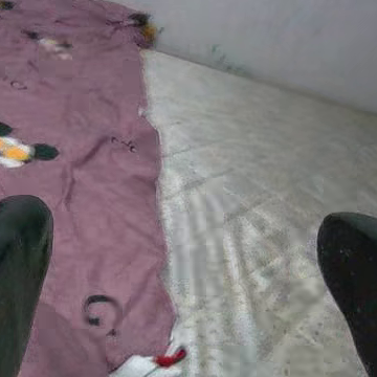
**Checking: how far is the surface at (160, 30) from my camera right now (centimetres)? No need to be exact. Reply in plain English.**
The surface at (160, 30) sits 140 centimetres from the camera.

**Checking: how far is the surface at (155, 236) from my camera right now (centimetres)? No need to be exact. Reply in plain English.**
The surface at (155, 236) sits 59 centimetres from the camera.

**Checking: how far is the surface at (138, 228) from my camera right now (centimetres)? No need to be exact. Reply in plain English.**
The surface at (138, 228) sits 59 centimetres from the camera.

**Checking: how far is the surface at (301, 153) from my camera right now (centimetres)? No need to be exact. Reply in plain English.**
The surface at (301, 153) sits 109 centimetres from the camera.

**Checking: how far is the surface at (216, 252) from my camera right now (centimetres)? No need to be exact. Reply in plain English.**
The surface at (216, 252) sits 65 centimetres from the camera.

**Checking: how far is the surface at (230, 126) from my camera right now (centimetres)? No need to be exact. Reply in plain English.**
The surface at (230, 126) sits 109 centimetres from the camera.

